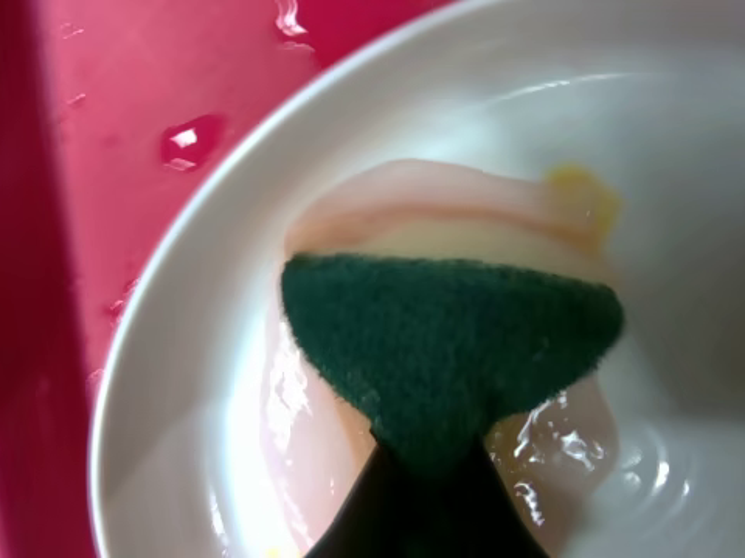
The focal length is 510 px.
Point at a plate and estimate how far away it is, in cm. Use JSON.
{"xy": [738, 107], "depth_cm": 7.7}
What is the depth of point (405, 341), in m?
0.075
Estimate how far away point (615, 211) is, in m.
0.083
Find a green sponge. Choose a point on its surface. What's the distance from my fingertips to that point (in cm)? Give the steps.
Where the fingertips would meet: at (430, 458), depth ~ 9.5 cm
Green sponge: at (444, 341), depth ~ 7.5 cm
Ahead = object depth - fingertip depth = 7.5 - 9.5 = -2.0 cm
Right of the fingertips ~ 0.2 cm
Down from the fingertips ~ -2.5 cm
Distance = sqrt(ahead**2 + right**2 + down**2) = sqrt((-2.0)**2 + 0.2**2 + (-2.5)**2) = 3.2 cm
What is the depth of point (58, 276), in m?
0.090
